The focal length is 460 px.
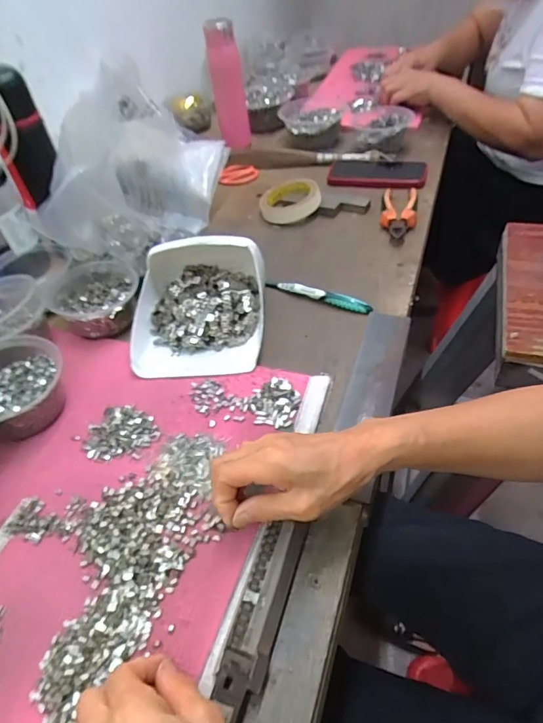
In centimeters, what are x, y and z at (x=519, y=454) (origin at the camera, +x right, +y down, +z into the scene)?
(19.0, 7.2, 35.5)

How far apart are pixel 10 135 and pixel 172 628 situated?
1.965 feet

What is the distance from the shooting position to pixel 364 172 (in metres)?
0.881

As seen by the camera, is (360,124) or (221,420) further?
(360,124)

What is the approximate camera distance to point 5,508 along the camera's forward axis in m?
0.430

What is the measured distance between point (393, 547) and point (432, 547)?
0.135ft

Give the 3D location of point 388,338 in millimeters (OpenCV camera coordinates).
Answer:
(135, -27, 533)

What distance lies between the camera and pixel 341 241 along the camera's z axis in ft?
2.253

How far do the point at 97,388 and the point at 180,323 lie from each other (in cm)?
11.9

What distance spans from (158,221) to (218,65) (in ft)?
1.382

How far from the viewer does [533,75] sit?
83.5 centimetres

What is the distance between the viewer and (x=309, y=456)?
13.17 inches

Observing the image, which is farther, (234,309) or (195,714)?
(234,309)

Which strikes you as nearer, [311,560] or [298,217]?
[311,560]

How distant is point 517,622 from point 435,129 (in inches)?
34.70

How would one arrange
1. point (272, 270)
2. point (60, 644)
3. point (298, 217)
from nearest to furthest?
point (60, 644) < point (272, 270) < point (298, 217)

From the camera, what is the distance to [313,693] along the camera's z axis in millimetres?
316

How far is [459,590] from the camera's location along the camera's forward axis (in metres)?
0.476

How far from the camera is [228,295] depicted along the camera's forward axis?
22.62 inches

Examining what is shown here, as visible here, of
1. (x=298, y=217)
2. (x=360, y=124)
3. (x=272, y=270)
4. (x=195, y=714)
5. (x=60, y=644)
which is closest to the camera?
(x=195, y=714)

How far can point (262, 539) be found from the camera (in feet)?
1.207

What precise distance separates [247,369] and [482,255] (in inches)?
35.04

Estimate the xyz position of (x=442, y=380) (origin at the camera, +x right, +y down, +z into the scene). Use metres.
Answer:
(0.378, 0.041, 1.020)
